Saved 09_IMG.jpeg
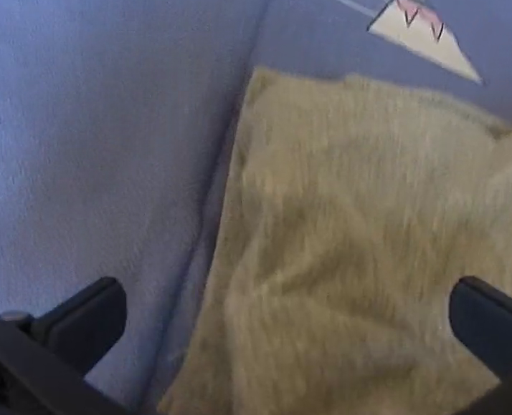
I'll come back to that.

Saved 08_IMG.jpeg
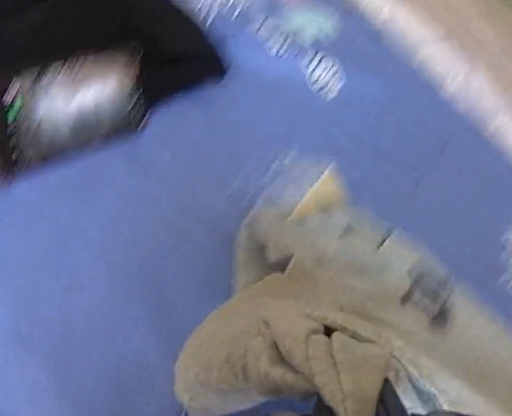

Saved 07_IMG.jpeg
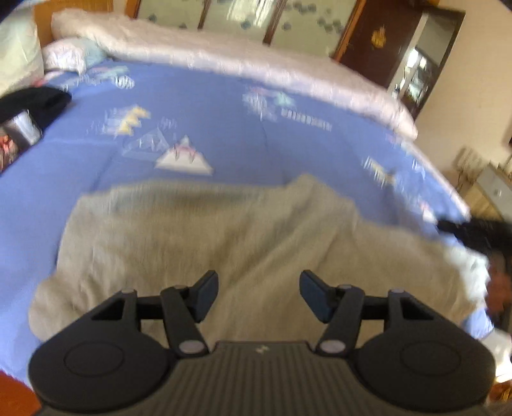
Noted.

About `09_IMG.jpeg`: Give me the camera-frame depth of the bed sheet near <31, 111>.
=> Depth: 7.9 inches.
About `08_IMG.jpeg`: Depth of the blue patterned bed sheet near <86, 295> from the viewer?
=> I'd say 12.9 inches.
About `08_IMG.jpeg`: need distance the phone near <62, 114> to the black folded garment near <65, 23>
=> Roughly 3.3 inches in a straight line.
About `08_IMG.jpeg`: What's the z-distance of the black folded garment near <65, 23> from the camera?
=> About 15.7 inches from the camera.
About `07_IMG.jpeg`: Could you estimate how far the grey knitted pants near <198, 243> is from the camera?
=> I'd estimate 8.0 inches.
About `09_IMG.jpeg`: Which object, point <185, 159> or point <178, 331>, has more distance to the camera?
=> The farther one is point <185, 159>.
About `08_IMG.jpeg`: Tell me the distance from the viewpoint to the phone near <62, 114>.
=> 15.0 inches from the camera.
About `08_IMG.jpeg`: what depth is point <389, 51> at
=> 34.5 inches, roughly.
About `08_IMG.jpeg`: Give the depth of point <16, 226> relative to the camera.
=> It's roughly 13.1 inches from the lens.
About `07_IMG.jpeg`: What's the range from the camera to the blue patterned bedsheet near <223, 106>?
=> Depth: 20.5 inches.
